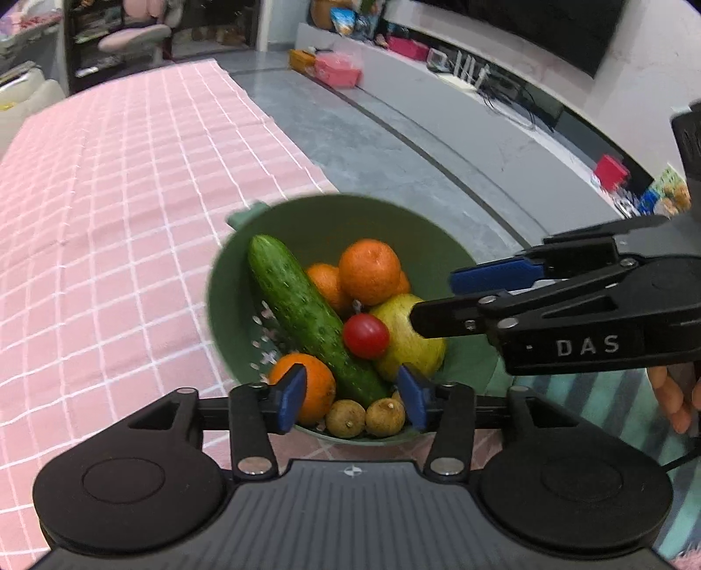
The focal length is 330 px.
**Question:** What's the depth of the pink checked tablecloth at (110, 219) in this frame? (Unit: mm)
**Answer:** Around 294 mm

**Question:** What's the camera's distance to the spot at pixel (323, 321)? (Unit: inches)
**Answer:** Around 8.5 in

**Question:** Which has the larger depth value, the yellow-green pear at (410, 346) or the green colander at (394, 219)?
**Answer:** The green colander

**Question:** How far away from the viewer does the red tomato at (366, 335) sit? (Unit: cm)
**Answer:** Around 20.5 cm

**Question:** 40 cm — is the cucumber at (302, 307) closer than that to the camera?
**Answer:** Yep

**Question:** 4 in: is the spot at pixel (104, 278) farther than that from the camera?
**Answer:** Yep

